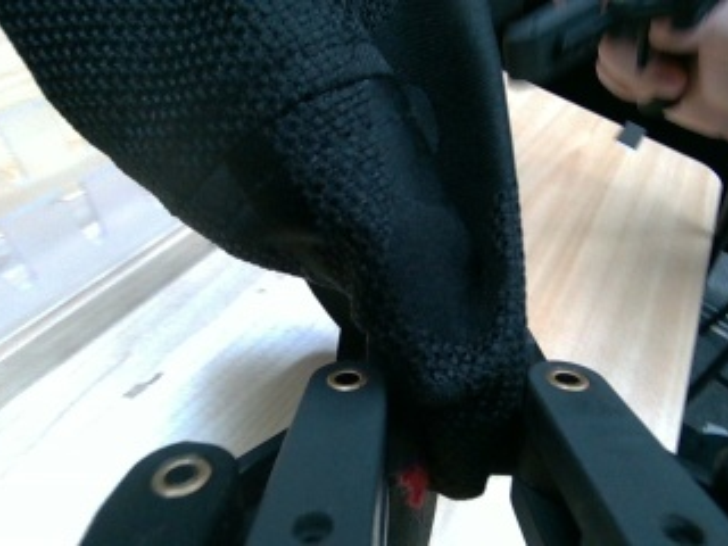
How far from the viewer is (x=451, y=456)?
79mm

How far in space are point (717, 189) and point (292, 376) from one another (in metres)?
0.436

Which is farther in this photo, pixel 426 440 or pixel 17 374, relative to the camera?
pixel 17 374

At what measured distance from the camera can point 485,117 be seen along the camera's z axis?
79 mm

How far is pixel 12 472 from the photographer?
0.211m

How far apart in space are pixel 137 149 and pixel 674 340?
34.8 centimetres

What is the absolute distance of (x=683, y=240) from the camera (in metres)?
0.388

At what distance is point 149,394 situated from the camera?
0.794 ft

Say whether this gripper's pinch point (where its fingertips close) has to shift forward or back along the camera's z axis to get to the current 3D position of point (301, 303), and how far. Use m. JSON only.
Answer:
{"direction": "forward", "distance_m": 0.179}

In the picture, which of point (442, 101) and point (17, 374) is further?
point (17, 374)

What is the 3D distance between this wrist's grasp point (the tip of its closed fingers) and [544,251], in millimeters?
270

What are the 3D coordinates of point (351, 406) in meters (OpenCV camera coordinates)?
(-0.002, 0.019, 0.069)

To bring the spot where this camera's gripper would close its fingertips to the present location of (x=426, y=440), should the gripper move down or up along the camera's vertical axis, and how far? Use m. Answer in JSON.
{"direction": "down", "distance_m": 0.021}

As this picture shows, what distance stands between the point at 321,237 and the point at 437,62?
1.41 inches

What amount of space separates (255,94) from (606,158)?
45.8 centimetres

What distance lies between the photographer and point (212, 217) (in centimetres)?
7.7

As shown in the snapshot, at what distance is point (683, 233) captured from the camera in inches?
15.52

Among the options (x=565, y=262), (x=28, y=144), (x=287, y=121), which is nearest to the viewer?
(x=287, y=121)

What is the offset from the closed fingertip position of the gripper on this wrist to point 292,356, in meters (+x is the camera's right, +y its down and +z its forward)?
(-0.052, 0.039, 0.156)

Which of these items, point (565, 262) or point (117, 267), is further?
point (565, 262)

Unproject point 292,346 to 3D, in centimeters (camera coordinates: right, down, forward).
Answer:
(-3.9, 4.1, 27.2)

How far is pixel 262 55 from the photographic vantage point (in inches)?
2.60

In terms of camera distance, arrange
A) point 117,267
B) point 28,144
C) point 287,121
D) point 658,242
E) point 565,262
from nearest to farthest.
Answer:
point 287,121 < point 28,144 < point 117,267 < point 565,262 < point 658,242

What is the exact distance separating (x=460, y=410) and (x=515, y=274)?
0.023 m

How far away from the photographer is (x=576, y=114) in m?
0.489

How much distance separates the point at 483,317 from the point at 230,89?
1.97 inches

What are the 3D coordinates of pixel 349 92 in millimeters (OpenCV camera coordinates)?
(-2, -26, 71)
